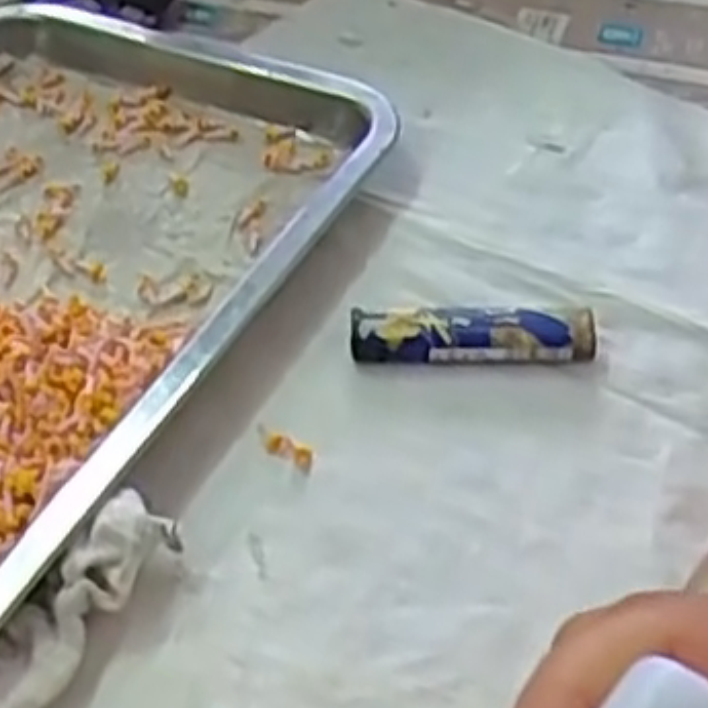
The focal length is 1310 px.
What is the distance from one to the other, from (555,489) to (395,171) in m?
0.166

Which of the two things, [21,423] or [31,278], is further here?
[31,278]

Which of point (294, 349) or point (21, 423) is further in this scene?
point (294, 349)

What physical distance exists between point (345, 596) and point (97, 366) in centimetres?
11.2

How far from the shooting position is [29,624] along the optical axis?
35.6 cm

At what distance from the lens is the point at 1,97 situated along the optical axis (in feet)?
1.802

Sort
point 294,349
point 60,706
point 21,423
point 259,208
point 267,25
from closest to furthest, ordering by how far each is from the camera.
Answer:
point 60,706, point 21,423, point 294,349, point 259,208, point 267,25

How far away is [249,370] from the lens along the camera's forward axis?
440 millimetres

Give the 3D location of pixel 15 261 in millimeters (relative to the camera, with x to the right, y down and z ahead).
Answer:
(-123, -33, 473)

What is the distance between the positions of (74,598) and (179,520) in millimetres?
45

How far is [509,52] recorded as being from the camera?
0.581 metres

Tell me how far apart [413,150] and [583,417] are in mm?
151

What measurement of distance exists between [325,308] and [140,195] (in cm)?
9.6

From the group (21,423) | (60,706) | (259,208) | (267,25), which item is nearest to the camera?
(60,706)

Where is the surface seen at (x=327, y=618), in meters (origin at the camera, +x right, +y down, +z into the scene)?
(-0.007, 0.072, 0.370)

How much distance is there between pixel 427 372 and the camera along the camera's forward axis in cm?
43.5

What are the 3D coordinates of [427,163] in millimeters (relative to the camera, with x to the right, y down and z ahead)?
(29, -76, 520)

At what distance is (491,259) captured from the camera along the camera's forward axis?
0.477 m

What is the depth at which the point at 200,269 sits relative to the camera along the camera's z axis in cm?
46.9

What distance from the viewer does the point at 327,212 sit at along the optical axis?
473 mm

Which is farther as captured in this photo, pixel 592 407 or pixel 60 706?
pixel 592 407

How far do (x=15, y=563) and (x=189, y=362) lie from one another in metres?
0.083

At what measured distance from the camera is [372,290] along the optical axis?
18.43 inches
